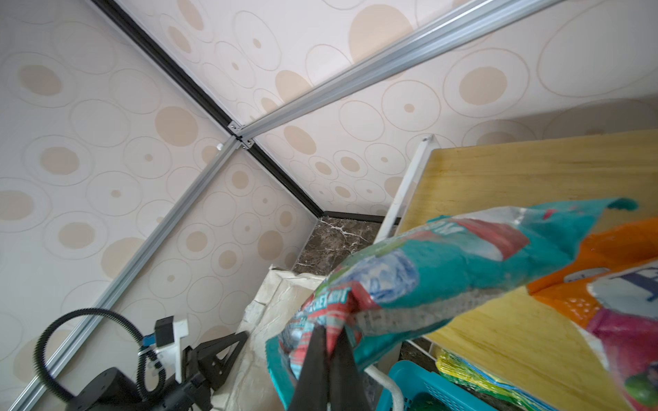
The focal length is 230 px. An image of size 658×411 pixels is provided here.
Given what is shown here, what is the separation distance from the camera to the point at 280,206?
894 mm

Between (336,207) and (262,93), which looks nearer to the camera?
(262,93)

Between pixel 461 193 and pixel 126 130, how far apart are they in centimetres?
75.8

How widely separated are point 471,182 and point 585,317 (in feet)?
0.467

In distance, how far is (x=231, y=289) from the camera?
77.6cm

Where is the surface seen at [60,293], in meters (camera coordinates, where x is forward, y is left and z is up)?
(0.518, 0.599, -0.184)

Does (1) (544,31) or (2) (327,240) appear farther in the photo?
(2) (327,240)

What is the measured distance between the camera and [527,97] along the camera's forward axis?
12.39 inches

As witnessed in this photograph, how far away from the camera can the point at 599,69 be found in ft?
0.850

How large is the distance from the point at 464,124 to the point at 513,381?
1.173 feet

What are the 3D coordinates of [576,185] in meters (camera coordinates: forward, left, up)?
(0.181, -0.195, 0.015)

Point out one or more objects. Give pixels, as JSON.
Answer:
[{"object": "orange packet", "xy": [626, 285]}]

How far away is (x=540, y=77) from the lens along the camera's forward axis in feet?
0.951

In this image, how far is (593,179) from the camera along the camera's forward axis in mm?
176

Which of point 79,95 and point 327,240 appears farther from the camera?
point 327,240

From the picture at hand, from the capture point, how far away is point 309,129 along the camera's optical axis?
23.58 inches

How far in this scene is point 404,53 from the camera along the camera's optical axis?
1.019 ft

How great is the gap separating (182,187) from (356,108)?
0.539 m
